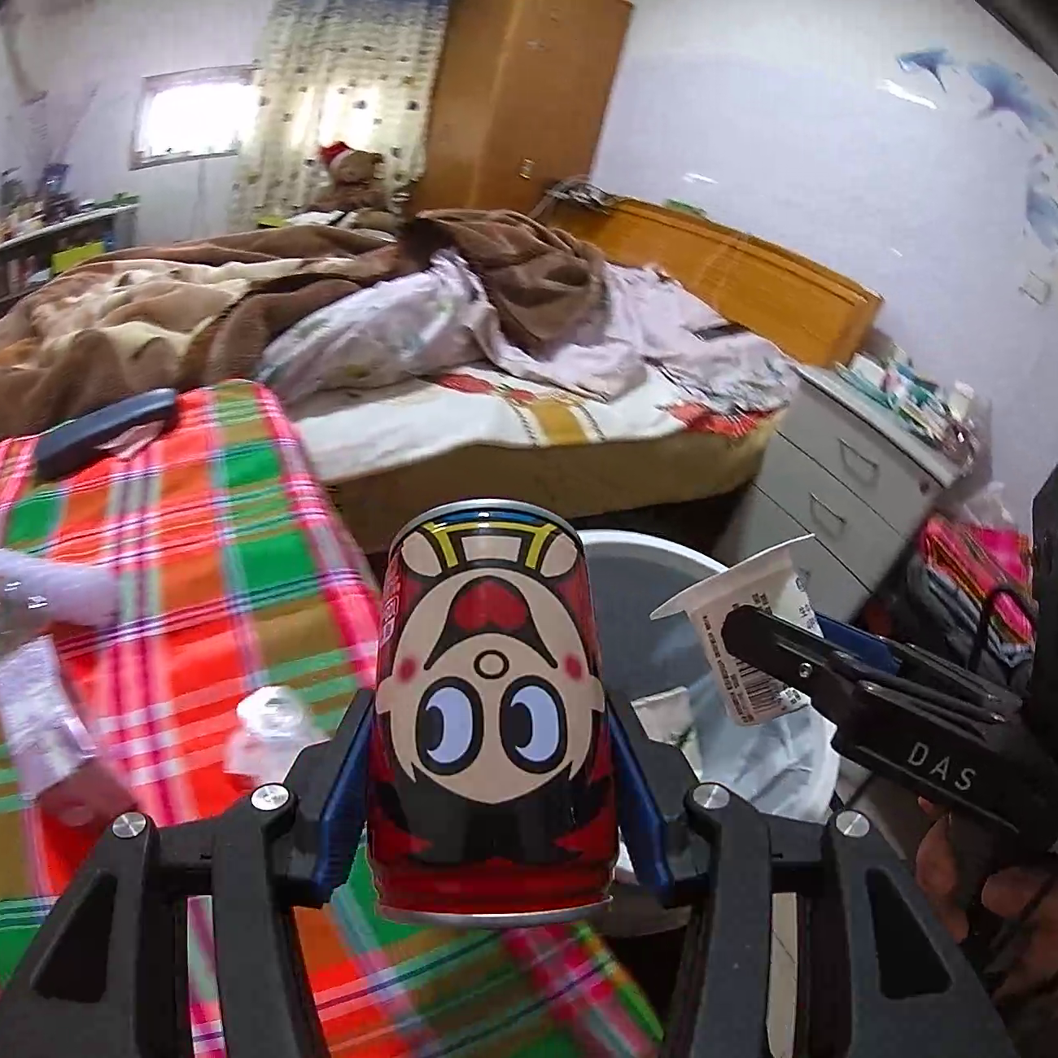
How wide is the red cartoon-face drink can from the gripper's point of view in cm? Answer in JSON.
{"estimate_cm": 5}

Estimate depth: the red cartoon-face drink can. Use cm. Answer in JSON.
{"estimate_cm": 9}

